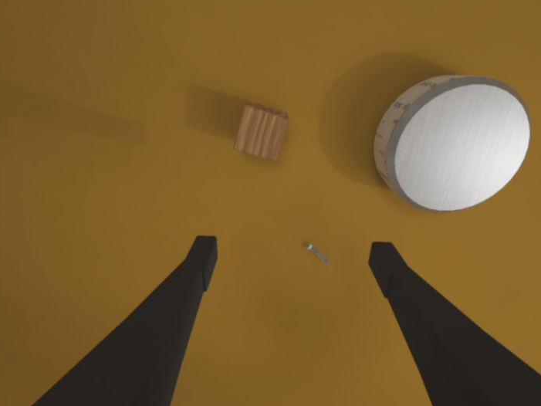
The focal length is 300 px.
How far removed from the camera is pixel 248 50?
0.628 ft

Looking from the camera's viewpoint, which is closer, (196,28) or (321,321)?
(196,28)

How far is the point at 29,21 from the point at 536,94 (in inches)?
13.00

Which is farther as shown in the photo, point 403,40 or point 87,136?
point 87,136

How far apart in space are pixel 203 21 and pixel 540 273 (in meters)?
0.331

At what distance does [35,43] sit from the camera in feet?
0.632

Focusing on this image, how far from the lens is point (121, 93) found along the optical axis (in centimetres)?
20.4

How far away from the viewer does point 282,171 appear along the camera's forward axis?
22.4 centimetres

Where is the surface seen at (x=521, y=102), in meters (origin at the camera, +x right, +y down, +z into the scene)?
(0.141, -0.057, 0.168)

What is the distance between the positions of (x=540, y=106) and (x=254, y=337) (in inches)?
11.62

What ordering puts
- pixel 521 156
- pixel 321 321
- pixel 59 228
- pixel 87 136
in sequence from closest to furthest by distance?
pixel 521 156
pixel 87 136
pixel 59 228
pixel 321 321

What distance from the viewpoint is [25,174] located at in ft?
0.757

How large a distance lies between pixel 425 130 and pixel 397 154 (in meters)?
0.020

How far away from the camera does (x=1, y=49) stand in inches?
7.67

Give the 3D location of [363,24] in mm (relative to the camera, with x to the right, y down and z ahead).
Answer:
(57, -110, 184)

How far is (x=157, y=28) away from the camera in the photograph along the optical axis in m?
0.187

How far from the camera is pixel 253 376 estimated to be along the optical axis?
32.0 cm
